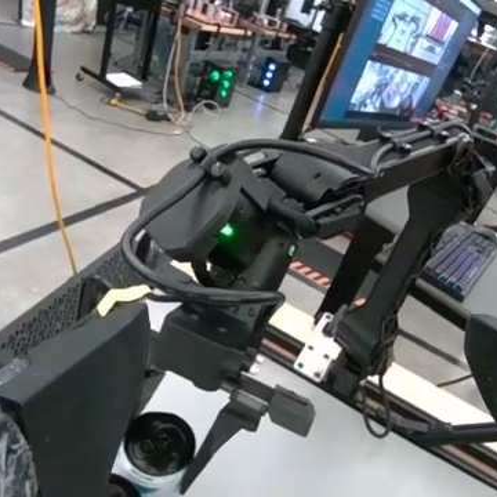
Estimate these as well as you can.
The lateral and vertical move bringing the gripper in line with the can @ <155, 456> is 9.1 centimetres left and 19.6 centimetres down.
The approach depth from the fingertips to the can @ <155, 456> is about 15.9 centimetres.
